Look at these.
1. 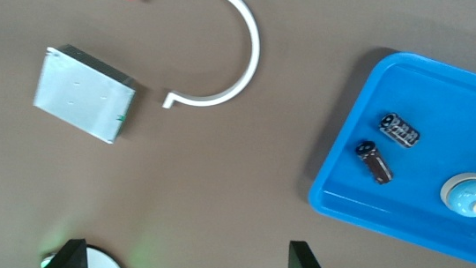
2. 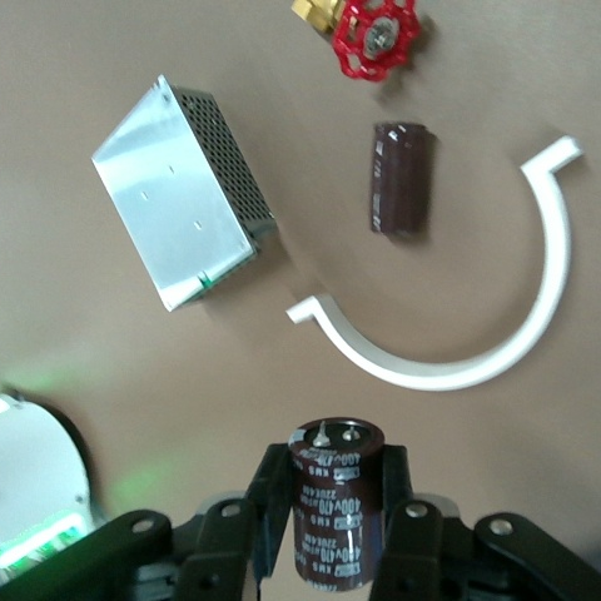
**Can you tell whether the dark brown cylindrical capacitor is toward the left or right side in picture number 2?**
right

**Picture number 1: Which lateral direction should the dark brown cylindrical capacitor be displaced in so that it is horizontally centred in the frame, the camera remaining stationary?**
left

